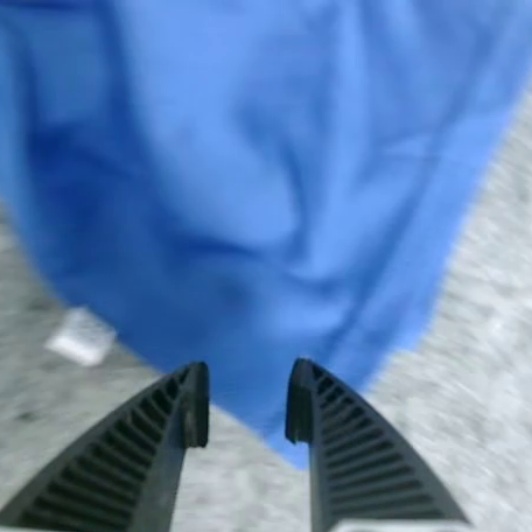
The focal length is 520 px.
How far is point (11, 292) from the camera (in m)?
0.173
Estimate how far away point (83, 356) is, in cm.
17.0
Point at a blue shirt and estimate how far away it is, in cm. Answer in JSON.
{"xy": [239, 175], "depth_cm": 17.4}
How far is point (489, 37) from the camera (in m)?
0.185
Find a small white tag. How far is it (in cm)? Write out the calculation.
Location: (81, 337)
Edges: (60, 324), (106, 356)
Span in pixels = √((106 − 60)² + (356 − 324)²) = 56 px
Real span ≈ 1.8 cm
Depth = focal length × real span / span in pixels = 520 × 1.8 / 56 = 16.7 cm
